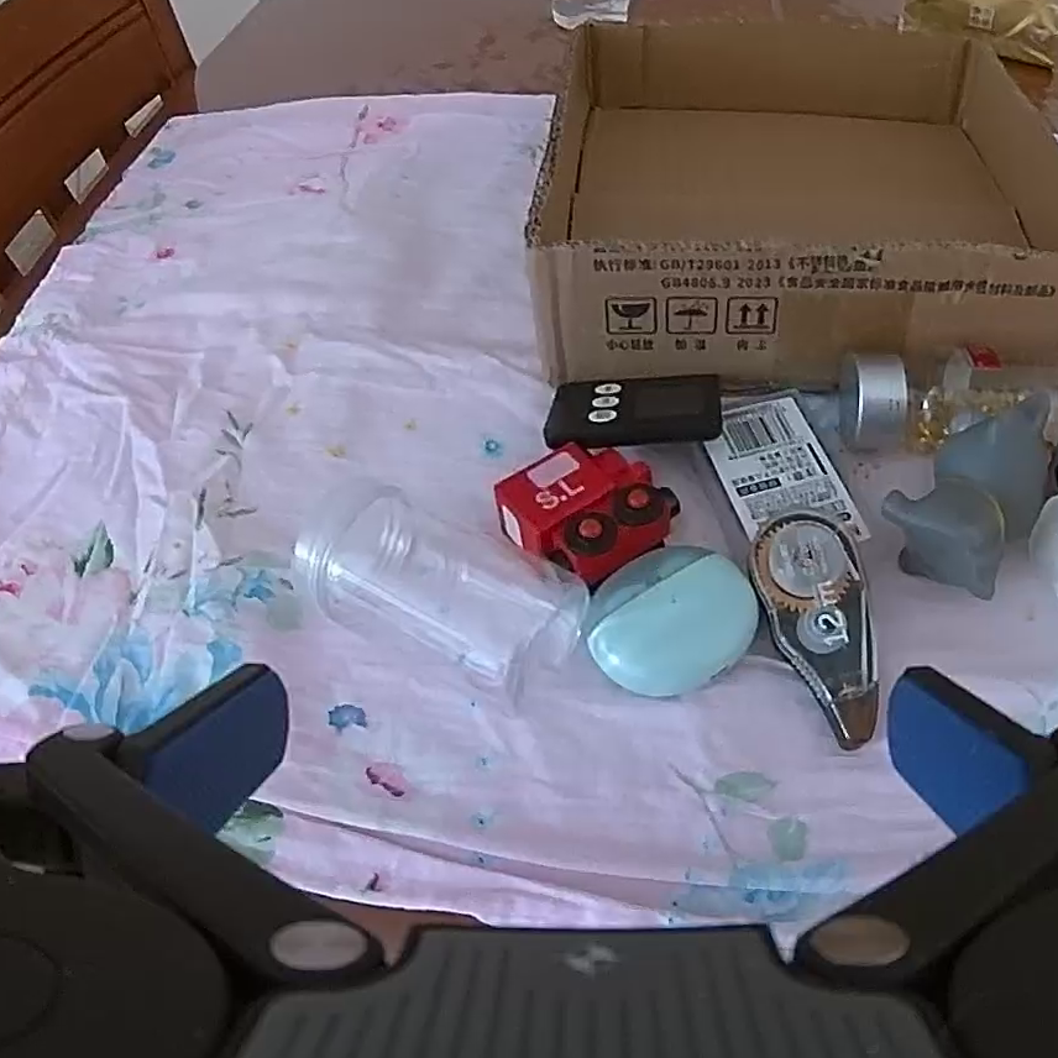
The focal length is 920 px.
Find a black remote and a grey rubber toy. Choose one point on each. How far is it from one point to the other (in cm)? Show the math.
Black remote: pixel (588, 414), depth ≈ 36.0 cm
Grey rubber toy: pixel (986, 492), depth ≈ 30.6 cm
Difference across the image ≈ 14.4 cm
Depth difference = 36.0 - 30.6 = 5.4 cm
Total distance = sqrt(difference across the image^2 + depth difference^2) = sqrt(14.4^2 + 5.4^2) = 15.4 cm
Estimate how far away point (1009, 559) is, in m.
0.332
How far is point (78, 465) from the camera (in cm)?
37.6
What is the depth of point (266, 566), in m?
0.338
